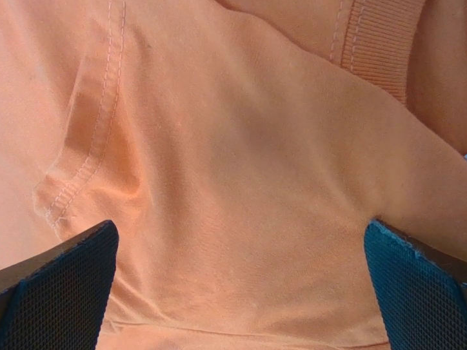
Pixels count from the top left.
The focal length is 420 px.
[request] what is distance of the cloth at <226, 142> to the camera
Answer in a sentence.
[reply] The cloth at <226, 142> sits about 157 mm away.
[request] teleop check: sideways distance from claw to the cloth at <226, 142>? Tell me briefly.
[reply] Just about 7 mm to the left.
